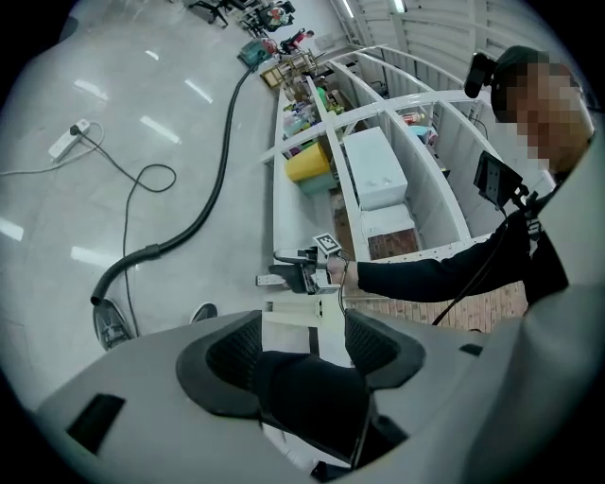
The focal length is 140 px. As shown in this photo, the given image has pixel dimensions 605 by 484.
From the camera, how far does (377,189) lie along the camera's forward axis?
2.035ft

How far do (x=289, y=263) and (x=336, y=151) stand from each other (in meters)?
0.751

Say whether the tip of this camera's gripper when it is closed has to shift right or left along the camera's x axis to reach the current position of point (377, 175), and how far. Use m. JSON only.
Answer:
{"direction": "right", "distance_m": 0.355}

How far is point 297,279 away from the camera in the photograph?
0.355 m

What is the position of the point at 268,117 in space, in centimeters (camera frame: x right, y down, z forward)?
(-40.9, -142.9, 131.8)

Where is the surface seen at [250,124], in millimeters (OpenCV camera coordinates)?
(-478, -1033, 1005)

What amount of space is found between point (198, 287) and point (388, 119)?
146.1 cm

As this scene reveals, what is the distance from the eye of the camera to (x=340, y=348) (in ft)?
3.505

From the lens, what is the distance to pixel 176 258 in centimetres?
44.8

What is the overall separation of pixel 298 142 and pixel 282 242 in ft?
2.487

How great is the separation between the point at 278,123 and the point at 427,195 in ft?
4.664

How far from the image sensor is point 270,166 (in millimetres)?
1165

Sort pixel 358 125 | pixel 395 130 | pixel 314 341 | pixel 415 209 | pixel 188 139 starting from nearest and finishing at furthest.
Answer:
pixel 188 139, pixel 395 130, pixel 415 209, pixel 314 341, pixel 358 125

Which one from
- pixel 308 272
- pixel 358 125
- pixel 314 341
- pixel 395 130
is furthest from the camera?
pixel 358 125

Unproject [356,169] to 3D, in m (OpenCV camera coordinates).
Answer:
(0.278, -0.385, 0.692)

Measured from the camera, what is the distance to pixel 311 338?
1.175 m

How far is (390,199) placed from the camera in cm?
67.4

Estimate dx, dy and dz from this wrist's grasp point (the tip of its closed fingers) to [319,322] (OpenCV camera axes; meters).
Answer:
(0.061, 0.312, 0.485)

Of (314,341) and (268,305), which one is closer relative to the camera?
(268,305)

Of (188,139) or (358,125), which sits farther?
(358,125)

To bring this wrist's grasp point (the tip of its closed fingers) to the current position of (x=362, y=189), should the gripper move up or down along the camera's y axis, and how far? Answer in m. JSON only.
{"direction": "up", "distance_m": 0.312}

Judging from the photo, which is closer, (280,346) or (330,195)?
(280,346)

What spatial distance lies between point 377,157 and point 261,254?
879mm

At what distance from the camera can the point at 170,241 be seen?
43.2 centimetres

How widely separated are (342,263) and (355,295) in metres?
0.977

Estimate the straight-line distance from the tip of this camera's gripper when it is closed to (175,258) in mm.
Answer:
609

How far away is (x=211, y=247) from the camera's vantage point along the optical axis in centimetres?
59.9
